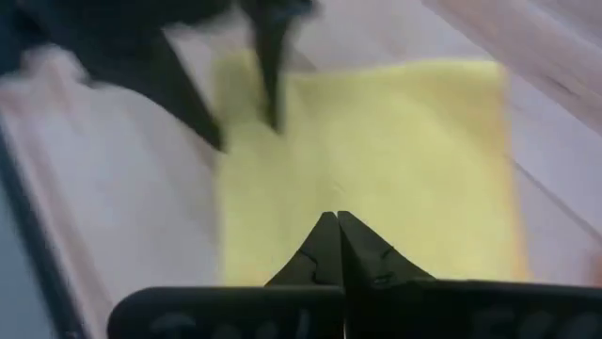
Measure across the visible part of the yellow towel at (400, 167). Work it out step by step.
Real size ~ 18.6 cm
Opposite edges: (218, 171), (510, 166)
Size in pixels = sqrt((510 - 218)**2 + (171 - 166)**2) = 292 px
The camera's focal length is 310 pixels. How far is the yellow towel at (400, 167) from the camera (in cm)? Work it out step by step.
Distance from the camera = focal length * real size / size in pixels = 310 * 18.6 / 292 = 19.7 cm
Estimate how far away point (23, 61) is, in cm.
12.1
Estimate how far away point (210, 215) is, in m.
0.207
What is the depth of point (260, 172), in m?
0.208
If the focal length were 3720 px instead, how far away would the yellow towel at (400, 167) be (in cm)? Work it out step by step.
Distance from the camera = focal length * real size / size in pixels = 3720 * 18.6 / 292 = 237.0 cm
